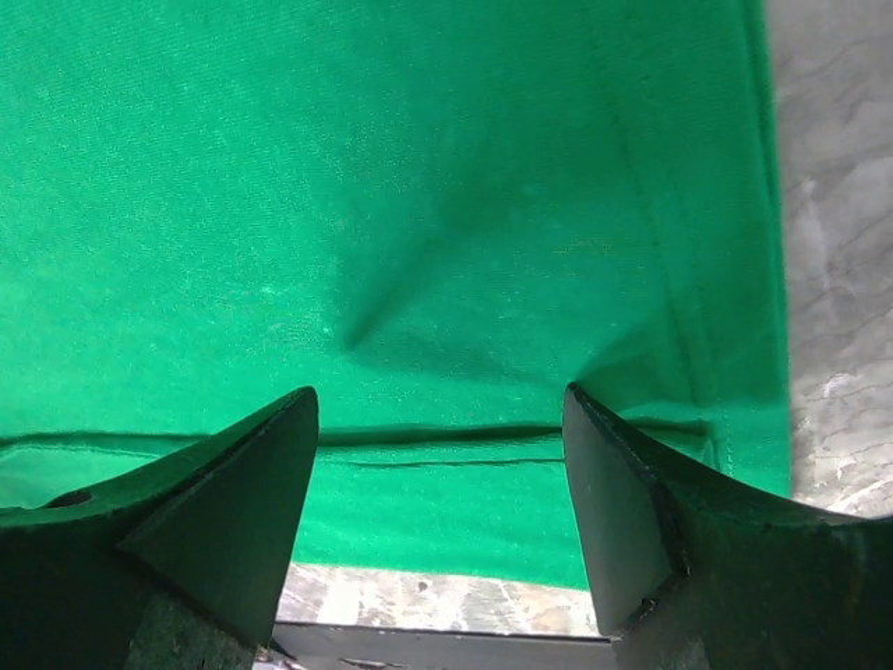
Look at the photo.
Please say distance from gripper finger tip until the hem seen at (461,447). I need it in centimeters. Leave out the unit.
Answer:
3.1
